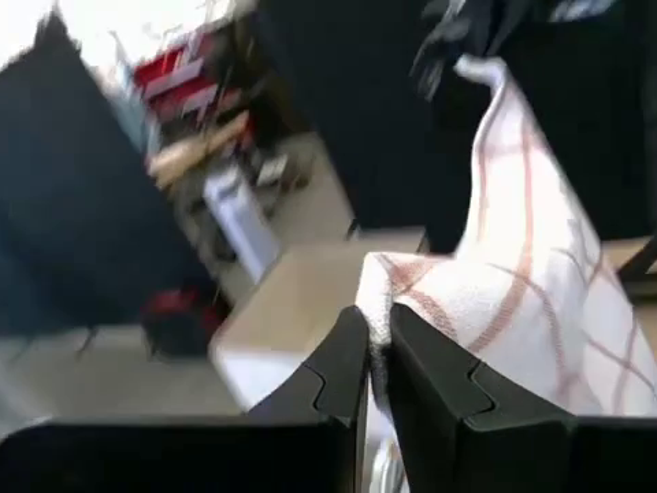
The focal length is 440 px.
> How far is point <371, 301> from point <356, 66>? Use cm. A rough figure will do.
My estimate is 120cm.
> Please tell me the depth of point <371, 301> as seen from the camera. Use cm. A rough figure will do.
About 11cm from the camera.
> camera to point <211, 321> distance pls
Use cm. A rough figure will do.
The depth is 234cm.
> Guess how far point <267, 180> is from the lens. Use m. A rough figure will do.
Around 3.95m.
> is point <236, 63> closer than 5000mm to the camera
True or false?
True.
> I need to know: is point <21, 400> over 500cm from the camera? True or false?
False.
